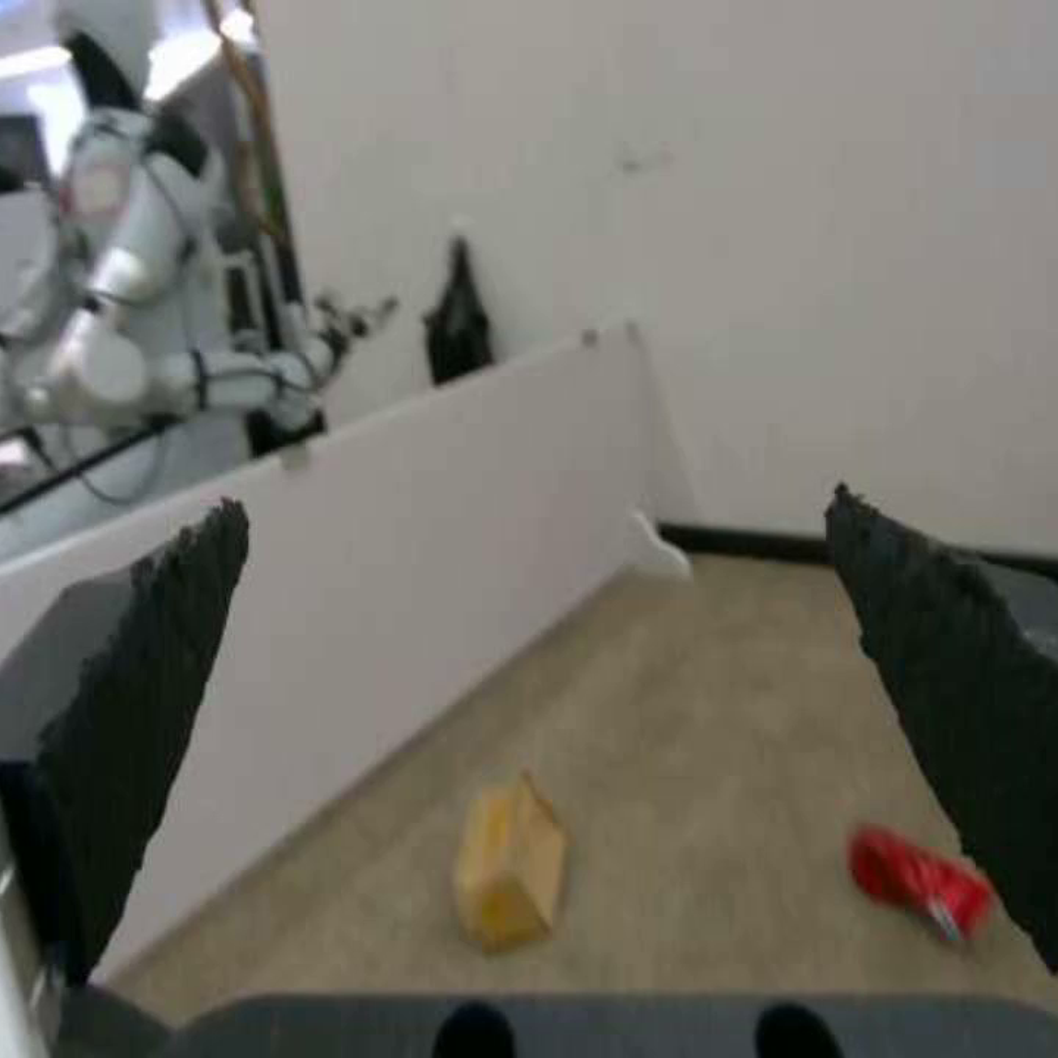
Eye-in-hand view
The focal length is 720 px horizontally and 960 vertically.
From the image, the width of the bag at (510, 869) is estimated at 13 cm.
